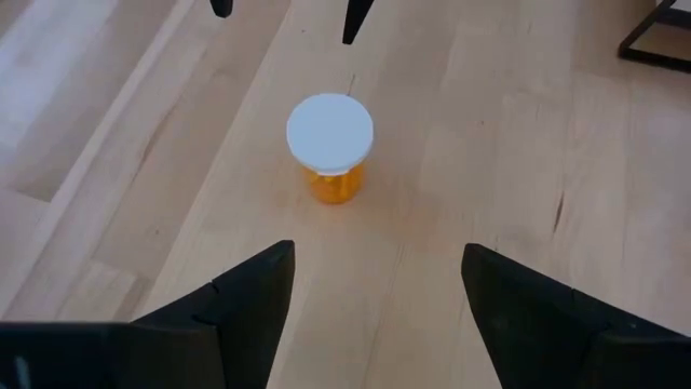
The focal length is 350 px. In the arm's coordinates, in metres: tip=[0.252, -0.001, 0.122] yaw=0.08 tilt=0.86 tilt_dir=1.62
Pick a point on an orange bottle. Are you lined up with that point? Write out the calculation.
Orange bottle: pixel (330, 146)
Where the gripper would land if lowered straight down: (359, 322)
Error right in the image ≈ -0.018 m
Error up in the image ≈ 0.075 m
Image right, in the arm's axes = (cos(yaw), sin(yaw)) = (cos(0.08), sin(0.08)) = (0.997, 0.080)
Image up, in the arm's axes = (-sin(yaw), cos(yaw)) = (-0.080, 0.997)
Move = error right * image right + error up * image up = -0.018 * (0.997, 0.080) + 0.075 * (-0.080, 0.997) = (-0.024, 0.073) m
New position = tip + move = (0.252, -0.001) + (-0.024, 0.073) = (0.228, 0.072) m
Distance to move = sqrt((-0.024)^2 + 0.073^2) = 0.077 m
Lined up (within 0.02 m)? 0.077 >= 0.02, so no
